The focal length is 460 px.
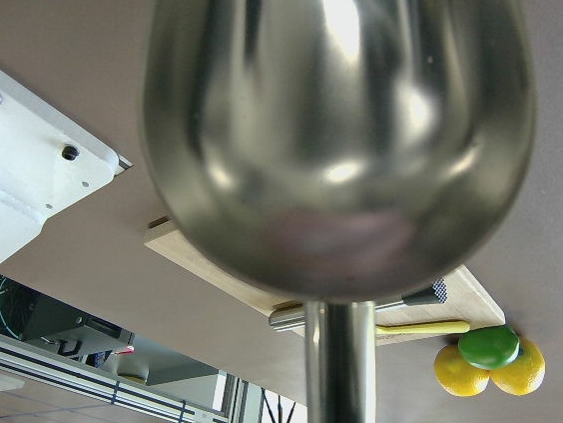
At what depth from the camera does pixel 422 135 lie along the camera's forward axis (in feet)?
0.323

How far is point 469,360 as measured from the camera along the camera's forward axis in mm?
532

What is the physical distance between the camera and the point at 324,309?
0.109 metres

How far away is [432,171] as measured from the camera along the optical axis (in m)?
0.099

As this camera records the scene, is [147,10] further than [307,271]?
Yes

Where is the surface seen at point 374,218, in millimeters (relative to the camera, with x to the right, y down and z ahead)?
(20, 1, 98)

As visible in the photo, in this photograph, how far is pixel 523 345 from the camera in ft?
1.762

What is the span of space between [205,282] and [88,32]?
0.318 meters

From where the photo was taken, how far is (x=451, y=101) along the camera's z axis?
0.097m

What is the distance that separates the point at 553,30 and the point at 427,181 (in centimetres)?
21.1

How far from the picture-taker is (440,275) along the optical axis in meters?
0.108

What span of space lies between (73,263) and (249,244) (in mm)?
485

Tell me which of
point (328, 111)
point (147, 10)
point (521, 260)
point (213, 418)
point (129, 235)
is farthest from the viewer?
point (213, 418)

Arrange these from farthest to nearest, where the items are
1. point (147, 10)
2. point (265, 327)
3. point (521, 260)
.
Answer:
point (265, 327) > point (521, 260) > point (147, 10)

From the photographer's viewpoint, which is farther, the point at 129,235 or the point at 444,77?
the point at 129,235

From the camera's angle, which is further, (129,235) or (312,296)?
(129,235)

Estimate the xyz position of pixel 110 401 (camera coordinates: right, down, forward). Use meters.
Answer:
(-0.437, 0.485, 1.195)

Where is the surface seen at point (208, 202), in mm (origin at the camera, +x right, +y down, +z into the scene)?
(-16, -2, 102)

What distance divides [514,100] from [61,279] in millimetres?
569

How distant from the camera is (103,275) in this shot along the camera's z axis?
547 millimetres

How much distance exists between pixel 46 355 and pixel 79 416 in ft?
1.221

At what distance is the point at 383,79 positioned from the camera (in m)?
0.096

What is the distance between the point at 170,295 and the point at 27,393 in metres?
0.880
